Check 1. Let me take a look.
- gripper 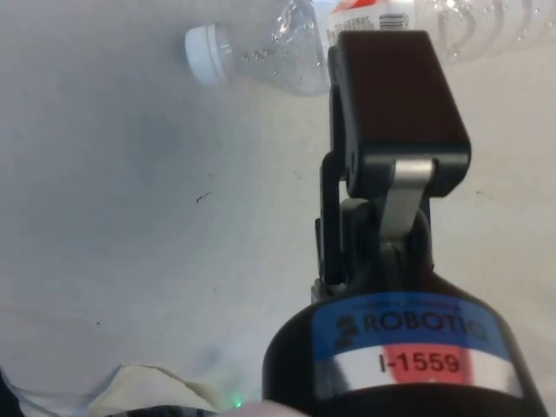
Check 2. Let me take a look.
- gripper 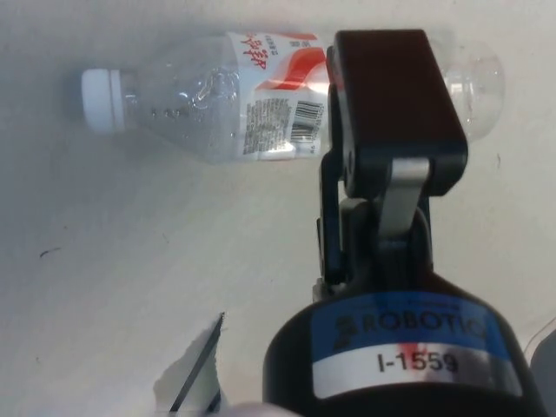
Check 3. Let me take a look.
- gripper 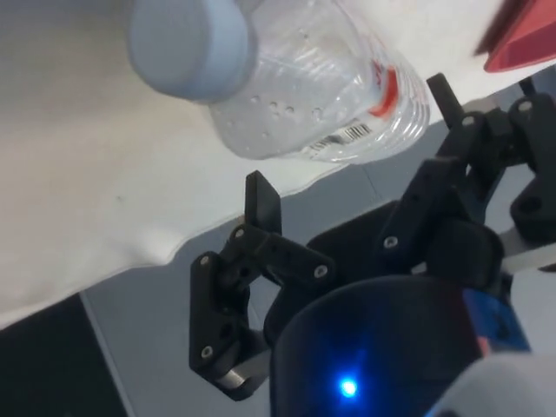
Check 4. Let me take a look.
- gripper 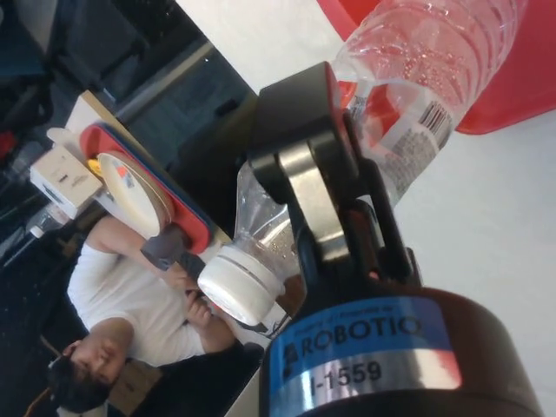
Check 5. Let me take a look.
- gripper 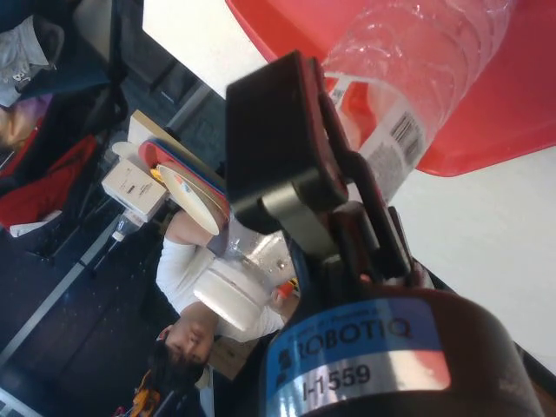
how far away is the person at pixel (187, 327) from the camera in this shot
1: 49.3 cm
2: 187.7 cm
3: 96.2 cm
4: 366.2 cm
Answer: 2
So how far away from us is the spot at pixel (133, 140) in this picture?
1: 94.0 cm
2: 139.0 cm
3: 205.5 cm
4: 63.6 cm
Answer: 2
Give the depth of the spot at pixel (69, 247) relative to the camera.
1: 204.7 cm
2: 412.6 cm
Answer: 2
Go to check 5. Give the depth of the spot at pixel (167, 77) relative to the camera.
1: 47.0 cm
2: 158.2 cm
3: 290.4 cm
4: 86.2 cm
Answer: 2
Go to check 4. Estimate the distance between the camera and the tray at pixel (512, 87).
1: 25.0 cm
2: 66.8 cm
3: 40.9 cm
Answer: 3
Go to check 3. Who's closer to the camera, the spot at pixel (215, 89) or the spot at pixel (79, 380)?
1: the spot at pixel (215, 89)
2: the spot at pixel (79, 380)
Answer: 1
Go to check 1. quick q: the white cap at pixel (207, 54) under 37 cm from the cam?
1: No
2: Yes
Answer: 2
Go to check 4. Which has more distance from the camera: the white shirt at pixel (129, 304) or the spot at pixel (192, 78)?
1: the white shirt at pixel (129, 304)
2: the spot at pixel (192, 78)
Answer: 2
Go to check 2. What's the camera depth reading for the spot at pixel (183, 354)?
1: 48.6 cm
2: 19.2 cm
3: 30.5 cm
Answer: 1
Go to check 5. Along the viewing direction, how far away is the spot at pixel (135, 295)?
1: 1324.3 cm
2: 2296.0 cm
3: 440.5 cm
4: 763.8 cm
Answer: 3
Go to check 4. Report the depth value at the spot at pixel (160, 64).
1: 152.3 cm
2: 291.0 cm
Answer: 1
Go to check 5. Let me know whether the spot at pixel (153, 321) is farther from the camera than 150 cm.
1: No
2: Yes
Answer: 2
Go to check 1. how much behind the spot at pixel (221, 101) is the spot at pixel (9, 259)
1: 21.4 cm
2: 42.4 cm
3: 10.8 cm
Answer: 3
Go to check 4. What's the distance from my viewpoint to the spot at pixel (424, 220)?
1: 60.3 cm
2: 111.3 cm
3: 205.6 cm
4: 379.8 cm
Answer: 1
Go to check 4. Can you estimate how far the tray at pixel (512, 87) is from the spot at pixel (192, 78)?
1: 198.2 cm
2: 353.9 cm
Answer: 1
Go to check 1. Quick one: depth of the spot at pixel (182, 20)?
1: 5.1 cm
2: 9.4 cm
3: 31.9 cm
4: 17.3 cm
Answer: 3
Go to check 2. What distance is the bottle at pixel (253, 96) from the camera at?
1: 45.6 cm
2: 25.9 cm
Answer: 2
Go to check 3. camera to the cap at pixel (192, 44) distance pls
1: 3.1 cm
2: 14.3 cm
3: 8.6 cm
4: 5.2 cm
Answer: 2
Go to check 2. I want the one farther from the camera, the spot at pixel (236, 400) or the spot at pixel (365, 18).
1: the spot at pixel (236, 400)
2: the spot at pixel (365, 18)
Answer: 1
